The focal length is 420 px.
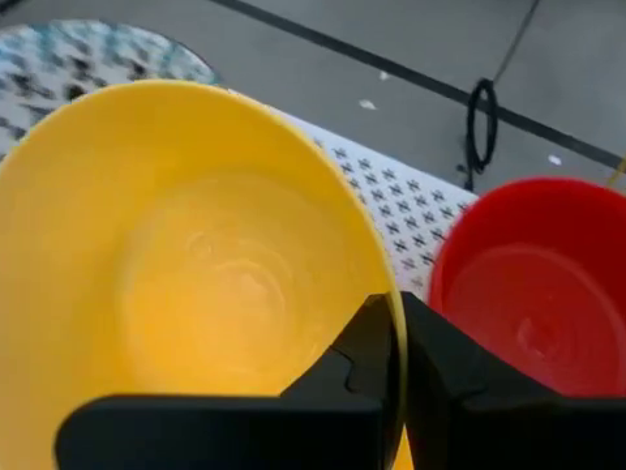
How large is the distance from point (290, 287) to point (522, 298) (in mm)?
127

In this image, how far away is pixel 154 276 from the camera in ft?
0.483

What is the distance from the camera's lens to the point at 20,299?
12.9 centimetres

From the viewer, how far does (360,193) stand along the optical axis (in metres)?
0.243

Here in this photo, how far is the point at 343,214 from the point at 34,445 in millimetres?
106

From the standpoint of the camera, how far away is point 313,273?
135 millimetres

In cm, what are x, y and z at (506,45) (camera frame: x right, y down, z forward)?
(81.9, -80.2, 171.8)

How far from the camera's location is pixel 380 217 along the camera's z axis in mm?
236

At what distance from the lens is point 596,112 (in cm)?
157.3

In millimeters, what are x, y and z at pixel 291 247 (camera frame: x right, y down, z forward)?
(-7, 4, 137)

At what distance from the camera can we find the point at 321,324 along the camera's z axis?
0.134 meters

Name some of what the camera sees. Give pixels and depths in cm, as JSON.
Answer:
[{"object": "yellow bowl", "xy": [161, 287], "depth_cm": 14.7}, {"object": "glossy red bowl", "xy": [578, 294], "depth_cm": 19.7}]

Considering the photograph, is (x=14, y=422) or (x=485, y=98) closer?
(x=14, y=422)

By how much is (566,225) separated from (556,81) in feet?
5.916

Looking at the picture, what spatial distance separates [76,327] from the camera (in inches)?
5.53

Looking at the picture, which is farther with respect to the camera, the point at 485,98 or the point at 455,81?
the point at 455,81

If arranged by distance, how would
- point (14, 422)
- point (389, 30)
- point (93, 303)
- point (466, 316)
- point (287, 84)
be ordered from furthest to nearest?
point (389, 30) > point (287, 84) > point (466, 316) > point (93, 303) > point (14, 422)

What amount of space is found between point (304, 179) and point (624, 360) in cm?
17.7
